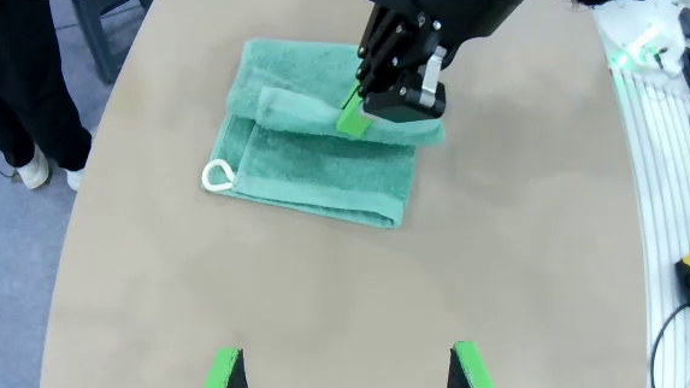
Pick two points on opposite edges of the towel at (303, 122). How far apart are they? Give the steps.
Actual size ≈ 19.0 cm
Edge pixels: (227, 107), (418, 147)
Apparent size = √((418 - 227)² + (147 - 107)²) = 195 px
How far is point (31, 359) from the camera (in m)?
1.112
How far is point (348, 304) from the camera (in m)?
0.367
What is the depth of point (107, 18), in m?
1.461
